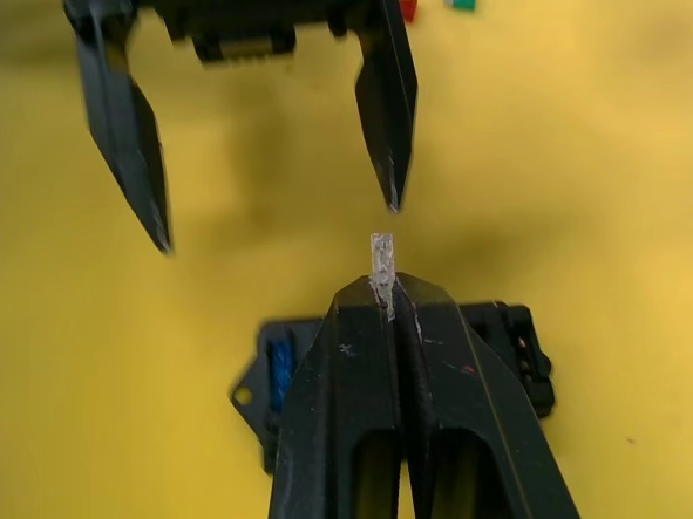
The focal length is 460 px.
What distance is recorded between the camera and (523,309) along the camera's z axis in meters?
0.156

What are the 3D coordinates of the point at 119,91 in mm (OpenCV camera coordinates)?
(-67, -49, 132)

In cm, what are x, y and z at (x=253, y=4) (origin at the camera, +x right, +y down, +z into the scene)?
(-3.2, -8.7, 15.3)

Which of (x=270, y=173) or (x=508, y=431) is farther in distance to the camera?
(x=270, y=173)

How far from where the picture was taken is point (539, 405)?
0.491ft

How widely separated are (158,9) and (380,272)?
118mm

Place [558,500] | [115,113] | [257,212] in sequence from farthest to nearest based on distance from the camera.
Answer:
[257,212]
[115,113]
[558,500]

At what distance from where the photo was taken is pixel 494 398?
63 millimetres

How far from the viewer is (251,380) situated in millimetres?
139

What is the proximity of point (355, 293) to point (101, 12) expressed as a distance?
0.388 ft

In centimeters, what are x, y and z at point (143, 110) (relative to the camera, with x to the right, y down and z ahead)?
(-6.3, -4.6, 14.0)

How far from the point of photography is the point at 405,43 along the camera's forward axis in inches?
5.92

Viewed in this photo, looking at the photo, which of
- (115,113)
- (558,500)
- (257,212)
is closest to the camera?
(558,500)

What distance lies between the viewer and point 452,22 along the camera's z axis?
254mm

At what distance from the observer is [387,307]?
8.3 centimetres

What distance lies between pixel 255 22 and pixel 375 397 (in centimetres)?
14.7

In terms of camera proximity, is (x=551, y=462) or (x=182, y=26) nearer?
(x=551, y=462)

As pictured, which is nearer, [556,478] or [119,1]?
[556,478]

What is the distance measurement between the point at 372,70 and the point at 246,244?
80 mm

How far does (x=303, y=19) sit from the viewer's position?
0.162 metres

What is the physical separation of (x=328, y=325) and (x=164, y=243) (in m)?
0.086

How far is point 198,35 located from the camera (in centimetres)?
16.0

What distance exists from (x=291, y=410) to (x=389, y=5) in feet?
0.459
